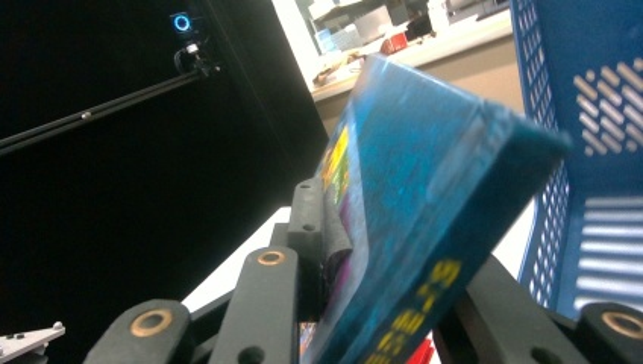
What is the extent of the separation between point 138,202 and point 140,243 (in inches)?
5.72

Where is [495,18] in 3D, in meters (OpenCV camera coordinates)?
(0.751, -0.704, 1.412)

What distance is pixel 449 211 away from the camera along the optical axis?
0.048 metres

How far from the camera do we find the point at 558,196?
0.318 m

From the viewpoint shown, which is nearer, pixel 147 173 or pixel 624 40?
pixel 624 40

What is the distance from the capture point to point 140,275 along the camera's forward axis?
45.17 inches

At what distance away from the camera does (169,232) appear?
4.074ft

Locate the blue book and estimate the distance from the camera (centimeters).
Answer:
(423, 197), 5.5 centimeters

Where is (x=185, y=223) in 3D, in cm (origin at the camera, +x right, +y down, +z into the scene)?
(-53.3, 16.5, 129.8)

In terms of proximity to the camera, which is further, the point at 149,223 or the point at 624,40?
the point at 149,223

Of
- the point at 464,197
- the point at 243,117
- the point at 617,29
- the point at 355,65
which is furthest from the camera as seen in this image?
the point at 355,65

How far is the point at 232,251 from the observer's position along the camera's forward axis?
1.448m

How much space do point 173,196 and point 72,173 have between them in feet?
1.092

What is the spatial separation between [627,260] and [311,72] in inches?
73.11

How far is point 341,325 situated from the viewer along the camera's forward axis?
0.219 feet

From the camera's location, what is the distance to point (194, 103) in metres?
1.392

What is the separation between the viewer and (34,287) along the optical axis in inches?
36.74

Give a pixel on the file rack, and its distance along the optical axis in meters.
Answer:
(599, 152), 0.336 meters

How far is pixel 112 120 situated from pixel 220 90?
0.488 meters
